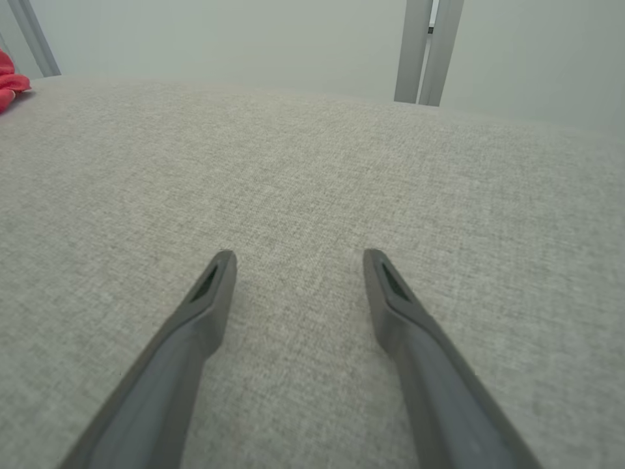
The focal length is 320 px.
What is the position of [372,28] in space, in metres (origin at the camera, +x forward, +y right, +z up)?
(0.508, 0.094, 0.324)

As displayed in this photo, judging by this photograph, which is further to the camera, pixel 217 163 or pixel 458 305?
pixel 217 163

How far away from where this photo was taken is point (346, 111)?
0.222 m

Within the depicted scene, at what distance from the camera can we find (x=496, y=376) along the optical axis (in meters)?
0.087

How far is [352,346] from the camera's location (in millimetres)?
93

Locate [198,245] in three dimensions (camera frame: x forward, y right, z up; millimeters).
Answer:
(122, -44, -5)

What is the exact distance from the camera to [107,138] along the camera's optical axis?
0.662 ft

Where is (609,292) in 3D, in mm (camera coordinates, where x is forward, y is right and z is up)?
(107, 95, -18)

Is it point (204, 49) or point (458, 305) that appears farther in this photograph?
point (204, 49)

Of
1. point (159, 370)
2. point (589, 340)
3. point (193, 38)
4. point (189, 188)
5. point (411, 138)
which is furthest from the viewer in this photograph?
point (193, 38)

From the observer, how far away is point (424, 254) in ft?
0.389

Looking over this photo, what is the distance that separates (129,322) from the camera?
9.8 cm

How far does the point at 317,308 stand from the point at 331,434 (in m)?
0.035

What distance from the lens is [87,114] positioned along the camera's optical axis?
0.785 feet

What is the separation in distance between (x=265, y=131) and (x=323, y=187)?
75 millimetres

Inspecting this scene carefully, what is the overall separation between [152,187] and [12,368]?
9.3 cm

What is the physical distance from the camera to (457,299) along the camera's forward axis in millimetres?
104

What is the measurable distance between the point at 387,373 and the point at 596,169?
6.30 inches

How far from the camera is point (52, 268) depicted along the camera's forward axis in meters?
0.115

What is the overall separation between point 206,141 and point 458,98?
462 millimetres

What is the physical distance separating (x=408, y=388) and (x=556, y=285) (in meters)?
0.069

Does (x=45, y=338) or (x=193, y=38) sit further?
(x=193, y=38)

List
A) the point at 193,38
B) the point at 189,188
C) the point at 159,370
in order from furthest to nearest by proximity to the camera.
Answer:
the point at 193,38 > the point at 189,188 > the point at 159,370
